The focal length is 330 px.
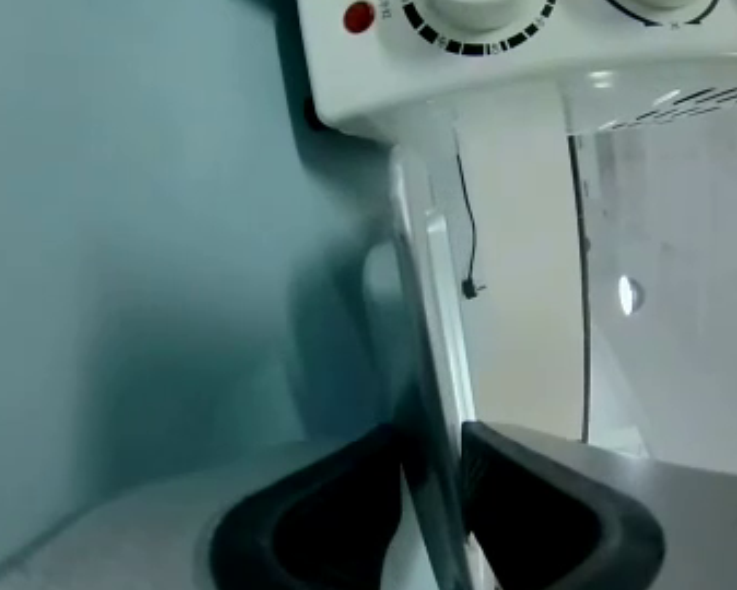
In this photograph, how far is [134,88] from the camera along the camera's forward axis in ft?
0.247

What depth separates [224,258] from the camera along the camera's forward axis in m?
0.108

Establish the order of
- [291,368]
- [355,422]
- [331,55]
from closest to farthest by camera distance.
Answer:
1. [331,55]
2. [291,368]
3. [355,422]

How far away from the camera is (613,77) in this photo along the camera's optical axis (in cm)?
8.1

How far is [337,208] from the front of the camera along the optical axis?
17.5 centimetres

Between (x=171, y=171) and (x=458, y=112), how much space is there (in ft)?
0.363

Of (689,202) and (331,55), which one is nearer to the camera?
(331,55)

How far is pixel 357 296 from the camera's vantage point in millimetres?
189

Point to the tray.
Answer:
(434,287)

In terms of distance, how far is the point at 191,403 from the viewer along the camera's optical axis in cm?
9.3

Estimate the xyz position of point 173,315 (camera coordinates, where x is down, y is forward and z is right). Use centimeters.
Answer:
(0.7, 9.0, -5.6)

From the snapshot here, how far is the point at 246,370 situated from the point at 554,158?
0.699 m

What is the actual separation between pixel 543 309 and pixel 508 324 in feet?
0.310

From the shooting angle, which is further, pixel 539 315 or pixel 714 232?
pixel 714 232

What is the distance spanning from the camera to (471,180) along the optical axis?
655 mm

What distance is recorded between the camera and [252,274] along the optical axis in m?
0.119

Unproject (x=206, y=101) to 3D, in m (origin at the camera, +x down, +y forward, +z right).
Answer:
(-0.065, 0.099, -0.058)

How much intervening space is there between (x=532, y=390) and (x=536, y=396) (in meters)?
0.027
